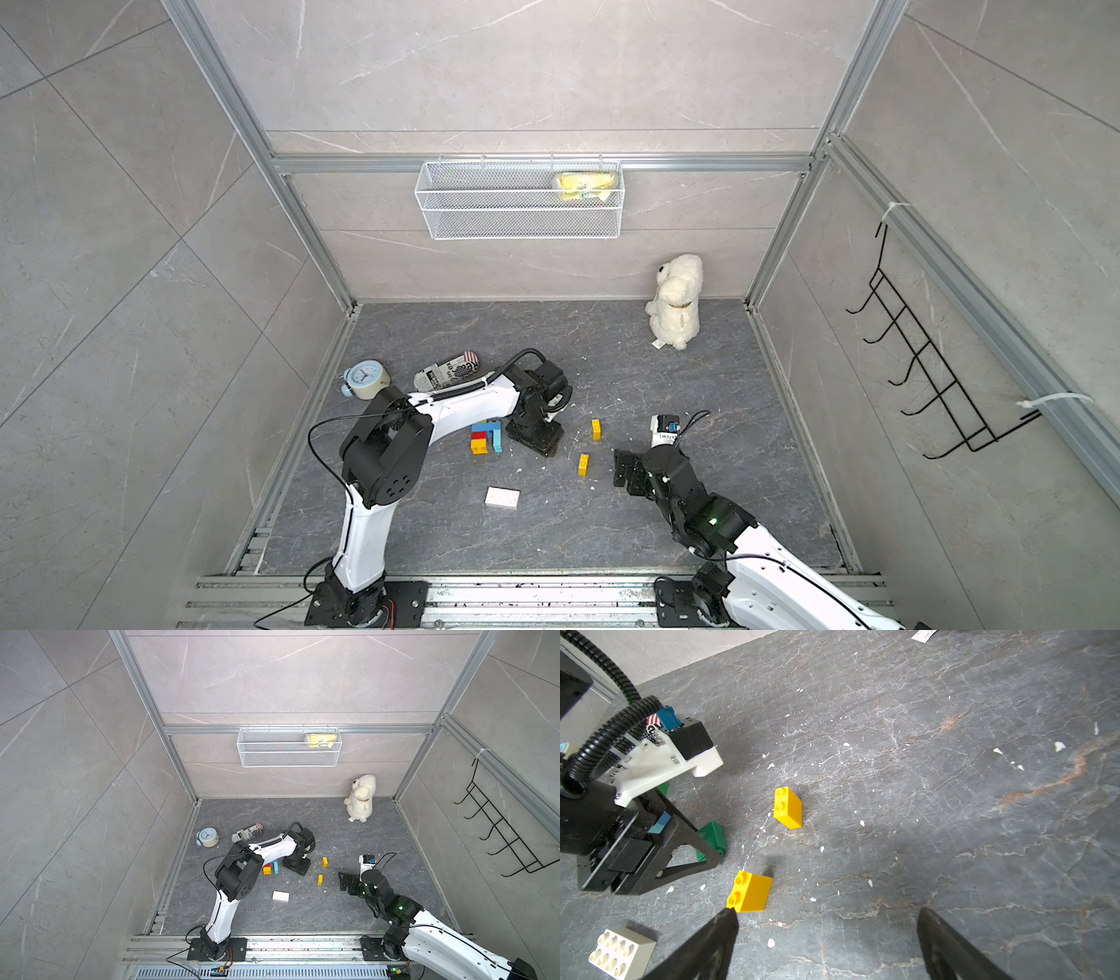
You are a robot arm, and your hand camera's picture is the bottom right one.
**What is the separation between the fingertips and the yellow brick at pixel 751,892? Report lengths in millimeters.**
120 mm.

